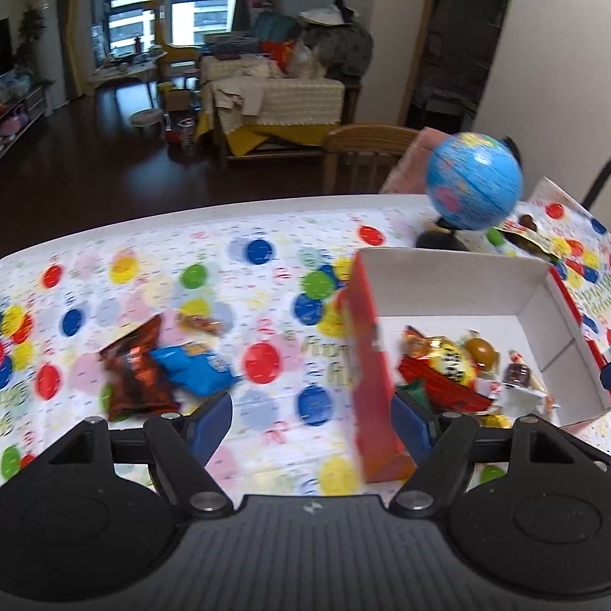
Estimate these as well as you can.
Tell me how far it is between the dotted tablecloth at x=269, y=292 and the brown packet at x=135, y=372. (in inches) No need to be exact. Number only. 8
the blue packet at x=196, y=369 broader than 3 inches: No.
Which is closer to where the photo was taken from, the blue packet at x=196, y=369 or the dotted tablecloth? blue packet
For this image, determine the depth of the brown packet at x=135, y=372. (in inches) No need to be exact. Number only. 12
